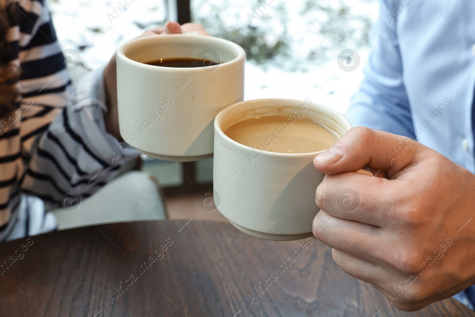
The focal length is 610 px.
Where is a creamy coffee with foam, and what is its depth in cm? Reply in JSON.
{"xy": [283, 134], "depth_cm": 39.6}
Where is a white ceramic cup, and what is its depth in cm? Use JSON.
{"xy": [269, 173], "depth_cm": 34.9}
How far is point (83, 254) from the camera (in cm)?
49.0
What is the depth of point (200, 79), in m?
0.382
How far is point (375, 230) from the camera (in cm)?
35.0
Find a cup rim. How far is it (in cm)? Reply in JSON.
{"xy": [280, 103], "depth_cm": 40.7}
